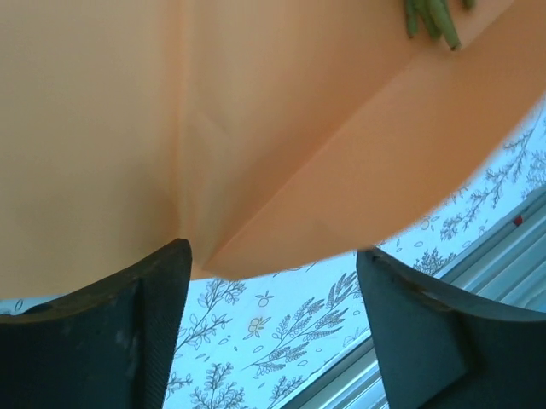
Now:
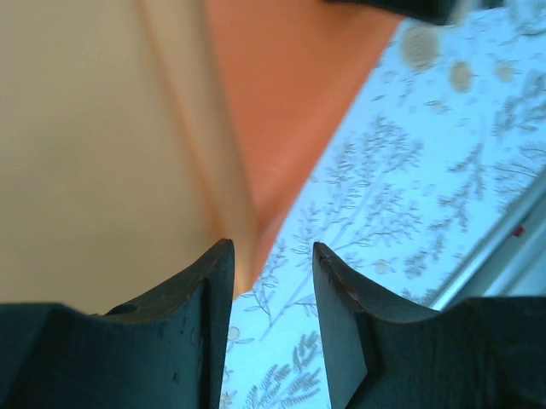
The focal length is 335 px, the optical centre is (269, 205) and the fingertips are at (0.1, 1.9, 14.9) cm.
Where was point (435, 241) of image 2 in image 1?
[471, 210]
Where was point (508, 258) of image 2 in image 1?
[512, 241]
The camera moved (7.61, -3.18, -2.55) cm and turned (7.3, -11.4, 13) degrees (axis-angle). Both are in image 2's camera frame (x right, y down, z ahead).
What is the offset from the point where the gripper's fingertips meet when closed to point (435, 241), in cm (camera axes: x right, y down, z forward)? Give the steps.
Same point in image 1: (471, 210)
Lens distortion: small
Without the rotation = (471, 210) rotated by (-7.3, 11.4, -13) degrees = (576, 195)
Parallax in x = 576 - 435 = 141 px
Pixels from centre = 576 - 269 = 307 px
Depth = (focal length * move right - pixels from centre * move ahead) / parallax = (335 * 7.61 - 307 * (-2.55)) / 141 = (2549.35 - (-782.85)) / 141 = 3332.2 / 141 = 23.6 cm
Right of the camera = (x - centre x) * depth / focal length = (435 - 269) * 23.6 / 335 = 11.7 cm
Down from the camera = (y - centre y) * depth / focal length = (241 - 205) * 23.6 / 335 = 2.5 cm
Offset = (right, down, depth) - fingertips = (11.7, 2.5, 23.6) - (0.1, 1.9, 14.9) = (11.6, 0.6, 8.7) cm
Would closing now pinch that exact spot? no
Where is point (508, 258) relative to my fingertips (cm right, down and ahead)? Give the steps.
Same point in image 1: (512, 241)
Lens distortion: small
Without the rotation = (512, 241) rotated by (-7.3, 11.4, -13) degrees = (645, 220)
Parallax in x = 645 - 508 = 137 px
Pixels from centre = 645 - 269 = 376 px
Depth = (focal length * move right - pixels from centre * move ahead) / parallax = (335 * 7.61 - 376 * (-2.55)) / 137 = (2549.35 - (-958.8)) / 137 = 3508.15 / 137 = 25.6 cm
Right of the camera ~ 18.5 cm
Down from the camera ~ 4.1 cm
Offset = (right, down, depth) - fingertips = (18.5, 4.1, 25.6) - (0.1, 1.9, 14.9) = (18.4, 2.2, 10.7) cm
Would closing now pinch that exact spot? no
